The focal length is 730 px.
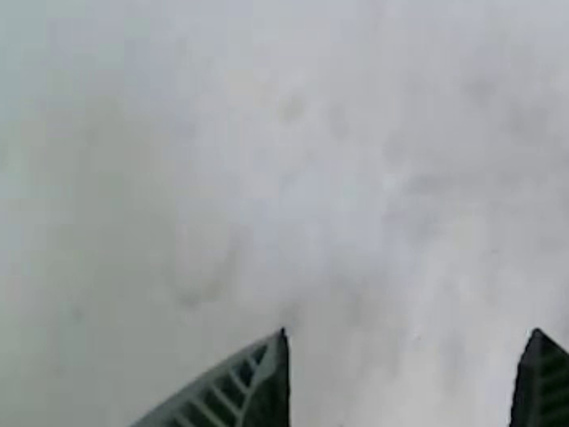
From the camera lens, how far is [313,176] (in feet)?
0.56

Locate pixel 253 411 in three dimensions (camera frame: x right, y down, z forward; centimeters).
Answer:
(-0.4, 2.9, 10.7)

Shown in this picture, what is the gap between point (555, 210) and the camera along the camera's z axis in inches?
6.27

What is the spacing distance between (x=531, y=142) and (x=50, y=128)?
0.12 m

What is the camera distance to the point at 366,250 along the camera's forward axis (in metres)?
0.17

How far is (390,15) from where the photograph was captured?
0.588 feet

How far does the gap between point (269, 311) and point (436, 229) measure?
42 millimetres

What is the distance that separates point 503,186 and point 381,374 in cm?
5.0

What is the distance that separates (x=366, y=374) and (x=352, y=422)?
0.034 ft

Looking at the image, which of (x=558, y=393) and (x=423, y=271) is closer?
(x=558, y=393)

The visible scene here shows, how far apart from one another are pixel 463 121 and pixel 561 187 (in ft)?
0.09

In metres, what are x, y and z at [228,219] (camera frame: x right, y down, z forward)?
(-0.013, 0.002, 0.174)

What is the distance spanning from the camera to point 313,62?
0.18 meters

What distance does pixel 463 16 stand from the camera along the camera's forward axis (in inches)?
6.90

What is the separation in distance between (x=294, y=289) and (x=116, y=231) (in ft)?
0.15

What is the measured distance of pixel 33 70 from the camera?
19.5cm

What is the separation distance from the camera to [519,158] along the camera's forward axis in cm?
16.4

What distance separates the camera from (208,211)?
0.17 metres

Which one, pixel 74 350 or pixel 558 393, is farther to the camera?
pixel 74 350

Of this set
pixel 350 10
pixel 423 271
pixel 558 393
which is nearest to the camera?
pixel 558 393

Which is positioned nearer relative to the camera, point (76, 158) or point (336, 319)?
point (336, 319)

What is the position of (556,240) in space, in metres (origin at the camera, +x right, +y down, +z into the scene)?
(0.059, 0.006, 0.157)

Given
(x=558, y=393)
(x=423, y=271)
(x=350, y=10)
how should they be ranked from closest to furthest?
(x=558, y=393) < (x=423, y=271) < (x=350, y=10)
